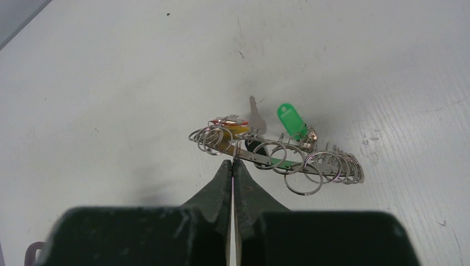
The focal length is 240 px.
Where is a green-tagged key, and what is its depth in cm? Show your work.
Pixel: (289, 117)
Endpoints: (281, 104), (302, 136)
Size in pixels = sqrt((302 - 281)^2 + (136 - 104)^2) = 38 px
Real size: about 4.8 cm
Distance from the camera = focal length * real size / size in pixels = 240 * 4.8 / 38 = 30.3 cm
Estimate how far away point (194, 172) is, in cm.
35.9
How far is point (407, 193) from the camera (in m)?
0.25
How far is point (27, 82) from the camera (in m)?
0.55
